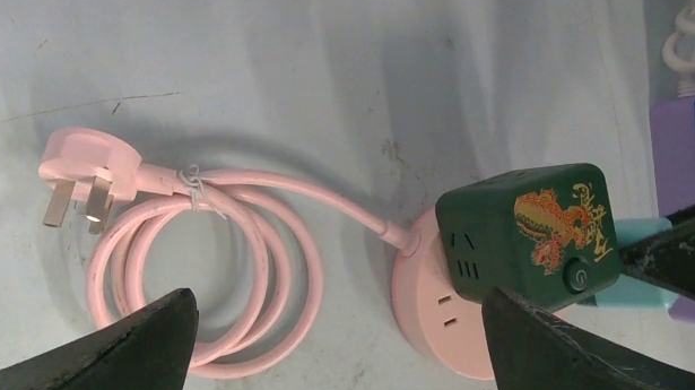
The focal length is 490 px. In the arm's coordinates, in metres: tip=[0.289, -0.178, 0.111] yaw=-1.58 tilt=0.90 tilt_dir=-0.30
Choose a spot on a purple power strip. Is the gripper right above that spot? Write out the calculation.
Purple power strip: pixel (680, 190)
Spot straight below the gripper: (271, 270)
Error right in the image: about 0.277 m
Error up in the image: about 0.047 m
Image right, in the arm's axes = (cos(yaw), sin(yaw)) = (cos(-1.58), sin(-1.58)) = (-0.009, -1.000)
Image up, in the arm's axes = (-sin(yaw), cos(yaw)) = (1.000, -0.009)
Move = error right * image right + error up * image up = 0.277 * (-0.009, -1.000) + 0.047 * (1.000, -0.009) = (0.045, -0.277) m
New position = tip + move = (0.289, -0.178) + (0.045, -0.277) = (0.334, -0.455) m
Length of the move = sqrt(0.045^2 + (-0.277)^2) = 0.281 m
Lined up (within 0.02 m)? 0.281 >= 0.02, so no
